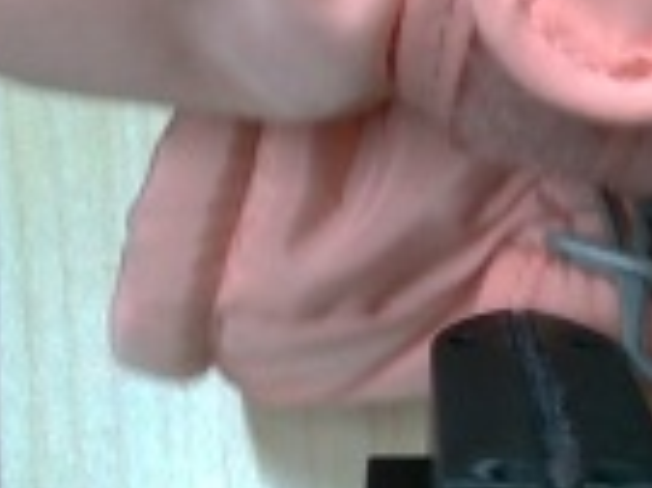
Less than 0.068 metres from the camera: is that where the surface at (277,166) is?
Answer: No
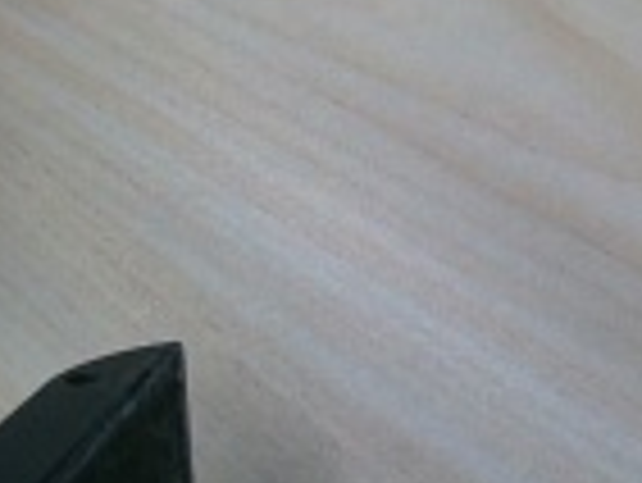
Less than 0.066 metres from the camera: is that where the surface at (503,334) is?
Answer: No
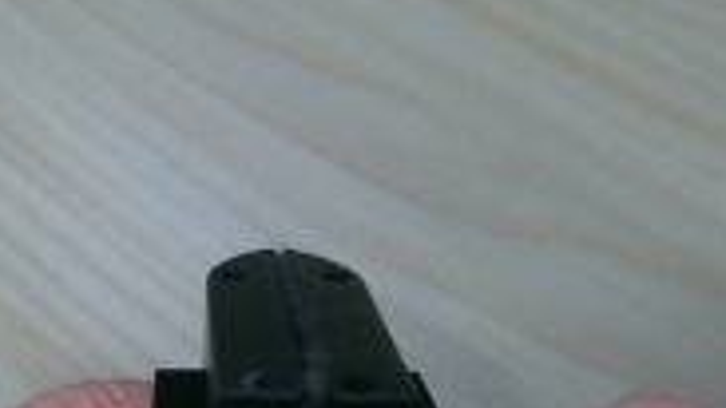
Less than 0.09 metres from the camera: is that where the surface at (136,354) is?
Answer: No
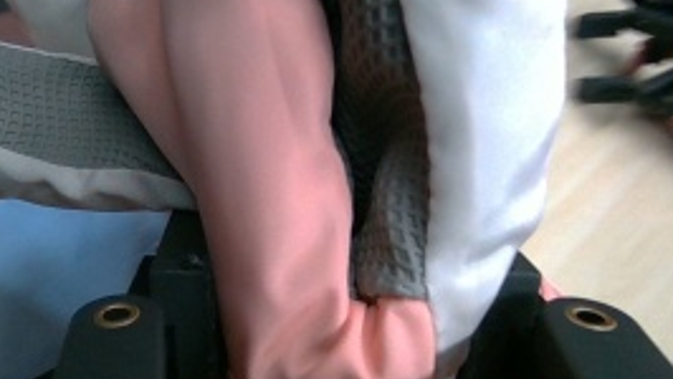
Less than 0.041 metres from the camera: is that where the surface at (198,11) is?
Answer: No
